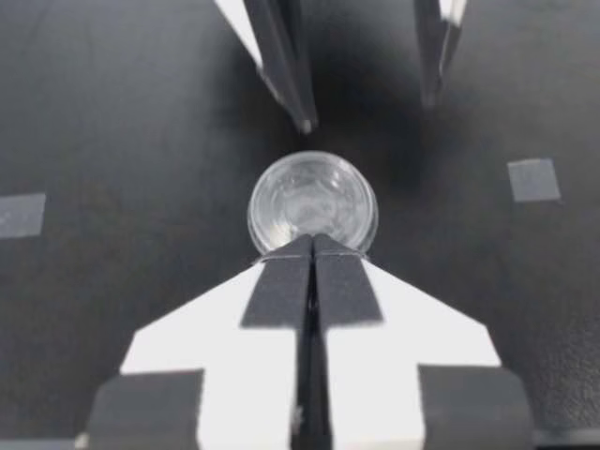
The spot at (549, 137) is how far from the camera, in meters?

Close to 0.245m.

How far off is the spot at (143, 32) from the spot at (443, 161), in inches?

approx 6.0in

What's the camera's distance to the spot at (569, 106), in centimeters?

25.0cm, roughly.

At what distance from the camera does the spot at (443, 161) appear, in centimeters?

Roughly 24.4cm from the viewpoint.

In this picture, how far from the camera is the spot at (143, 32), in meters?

It's 0.280m away.

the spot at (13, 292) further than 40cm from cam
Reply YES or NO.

NO.

